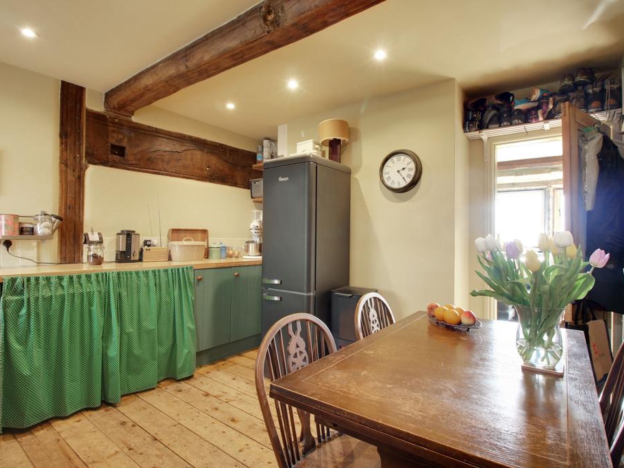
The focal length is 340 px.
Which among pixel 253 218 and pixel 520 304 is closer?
pixel 520 304

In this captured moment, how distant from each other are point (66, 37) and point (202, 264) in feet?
6.27

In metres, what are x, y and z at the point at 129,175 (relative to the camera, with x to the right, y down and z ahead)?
(-1.81, -0.58, 3.39)

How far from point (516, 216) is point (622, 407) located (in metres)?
5.07

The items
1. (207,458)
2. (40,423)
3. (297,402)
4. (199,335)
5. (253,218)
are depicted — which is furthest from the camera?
(253,218)

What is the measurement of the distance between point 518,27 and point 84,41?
2.93 meters

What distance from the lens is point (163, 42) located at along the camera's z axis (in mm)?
2439

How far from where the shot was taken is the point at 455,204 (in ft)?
9.25

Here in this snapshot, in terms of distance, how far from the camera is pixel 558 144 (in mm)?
3900

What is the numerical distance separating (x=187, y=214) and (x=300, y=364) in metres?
2.93

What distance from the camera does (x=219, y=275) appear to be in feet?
10.6

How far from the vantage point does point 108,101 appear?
3.17 m

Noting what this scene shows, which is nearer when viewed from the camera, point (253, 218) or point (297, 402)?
point (297, 402)

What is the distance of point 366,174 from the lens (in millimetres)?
3343

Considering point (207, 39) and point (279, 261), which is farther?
point (279, 261)

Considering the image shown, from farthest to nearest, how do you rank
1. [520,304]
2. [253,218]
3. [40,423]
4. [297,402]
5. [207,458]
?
[253,218]
[40,423]
[207,458]
[520,304]
[297,402]

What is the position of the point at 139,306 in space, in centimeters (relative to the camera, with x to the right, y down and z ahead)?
(-133, 56, 263)

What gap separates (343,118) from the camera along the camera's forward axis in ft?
11.5

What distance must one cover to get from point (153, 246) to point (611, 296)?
3.82 m

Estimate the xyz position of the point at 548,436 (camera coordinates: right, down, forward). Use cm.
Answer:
(53, 45, 74)

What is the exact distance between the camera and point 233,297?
3353mm

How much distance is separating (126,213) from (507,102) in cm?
367

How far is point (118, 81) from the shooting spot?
300 centimetres
